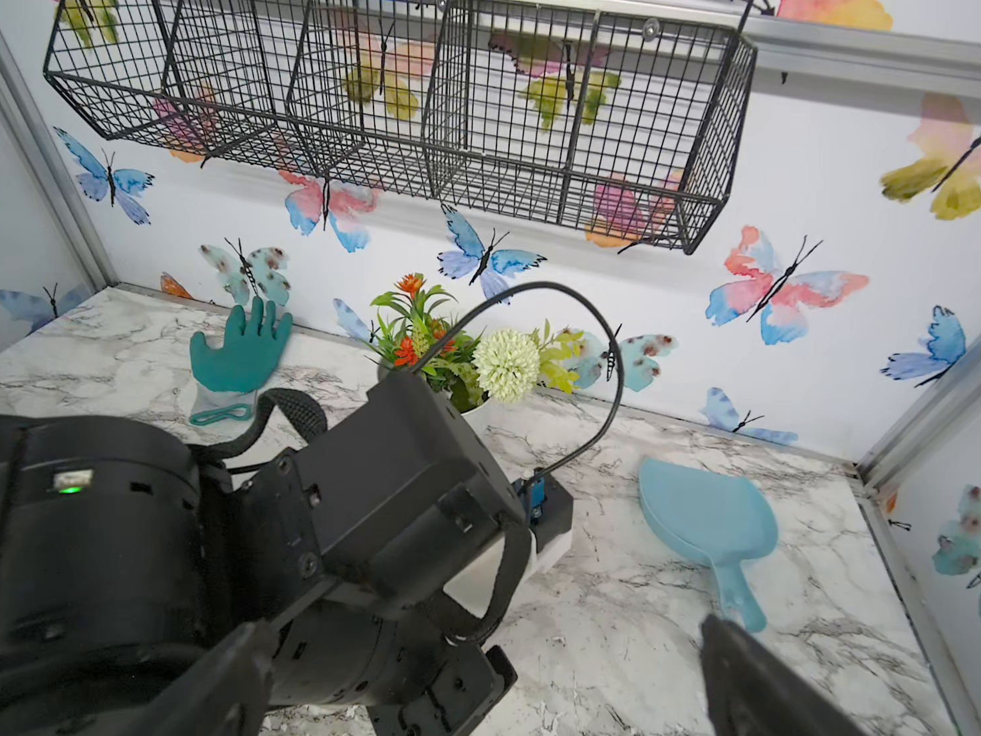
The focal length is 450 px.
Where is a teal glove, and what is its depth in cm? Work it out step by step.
Location: (238, 367)
Edge pixels: (197, 380), (291, 316)
Size in the image = √((291 − 197)² + (380 − 316)²) = 114 px
True size ≈ 15.1 cm
Depth = focal length × true size ÷ size in the image = 450 × 15.1 ÷ 114 = 59.6 cm
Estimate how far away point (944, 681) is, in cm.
40.4
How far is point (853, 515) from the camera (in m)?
0.523
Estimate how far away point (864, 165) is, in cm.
41.6
